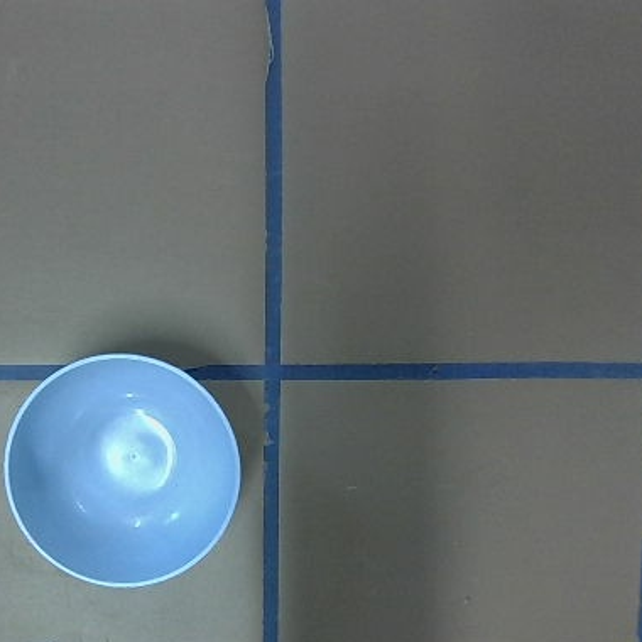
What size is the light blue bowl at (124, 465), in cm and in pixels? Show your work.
Real size ~ 13.7 cm
Edge pixels: (5, 471), (239, 471)
Size in pixels = 239 - 5 = 234 px
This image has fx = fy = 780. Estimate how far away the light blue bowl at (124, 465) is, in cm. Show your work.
Distance from the camera = focal length * real size / size in pixels = 780 * 13.7 / 234 = 45.7 cm
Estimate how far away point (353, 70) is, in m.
0.475
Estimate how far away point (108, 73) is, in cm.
48.0
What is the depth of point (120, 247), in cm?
49.3
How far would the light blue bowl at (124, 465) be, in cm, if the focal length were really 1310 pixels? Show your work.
Distance from the camera = focal length * real size / size in pixels = 1310 * 13.7 / 234 = 76.7 cm
